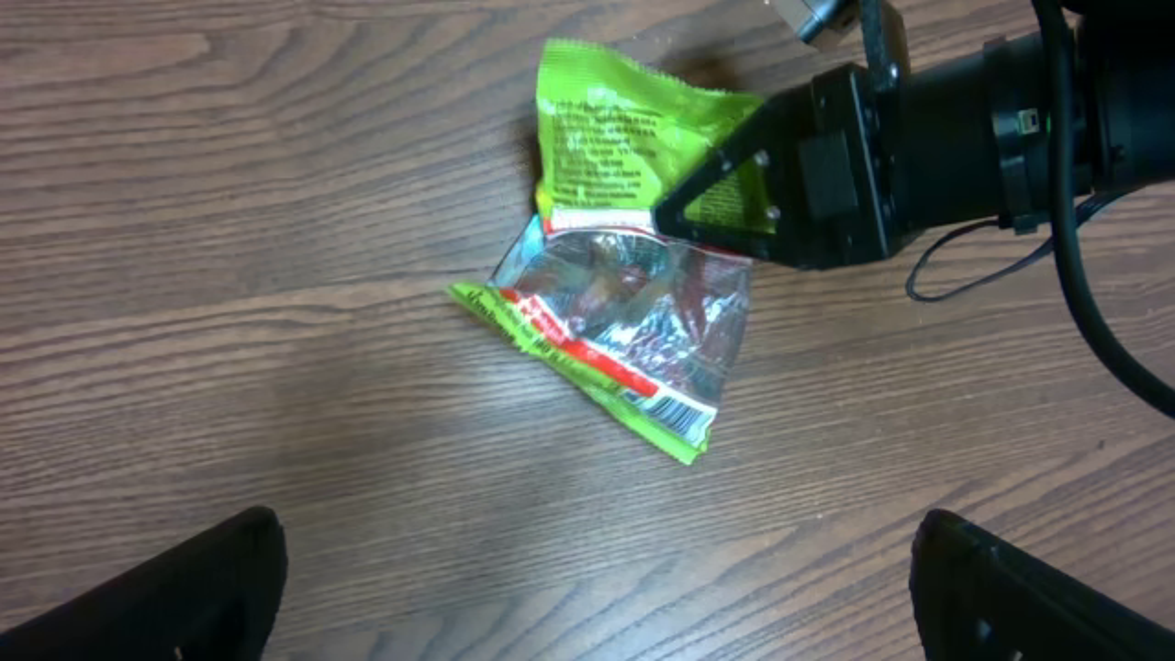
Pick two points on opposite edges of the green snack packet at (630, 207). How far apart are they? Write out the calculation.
True size ≈ 13.6 cm
Edge pixels: (574, 382), (673, 78)
Size in the image = √((673 − 574)² + (382 − 78)²) = 320 px
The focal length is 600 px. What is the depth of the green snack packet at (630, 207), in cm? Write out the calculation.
Depth = focal length × true size / size in the image = 600 × 13.6 / 320 = 25.5 cm
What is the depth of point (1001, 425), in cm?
33.7
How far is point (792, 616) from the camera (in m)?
0.311
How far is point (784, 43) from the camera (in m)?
0.320
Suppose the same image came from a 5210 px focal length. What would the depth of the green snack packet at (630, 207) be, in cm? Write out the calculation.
Depth = focal length × true size / size in the image = 5210 × 13.6 / 320 = 221.4 cm
